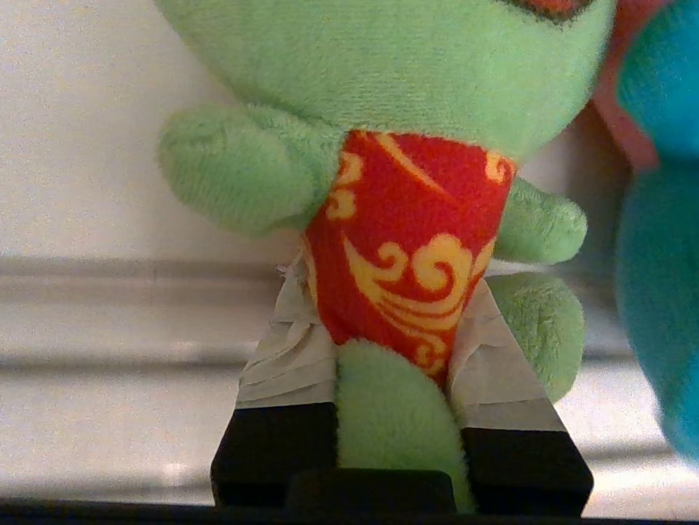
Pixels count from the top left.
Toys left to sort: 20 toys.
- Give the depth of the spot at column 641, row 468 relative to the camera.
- 21.5 centimeters
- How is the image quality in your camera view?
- The image is somewhat grainy and soft, but the main object is clear enough to make out.
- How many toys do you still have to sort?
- I still have 20 toys left to sort.
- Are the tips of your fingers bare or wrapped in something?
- Wrapped in pale tape
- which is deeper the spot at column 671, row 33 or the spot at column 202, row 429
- The spot at column 202, row 429
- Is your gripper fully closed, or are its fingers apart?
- Fingers apart, partly open
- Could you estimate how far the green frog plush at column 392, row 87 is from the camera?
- 9.4 centimeters
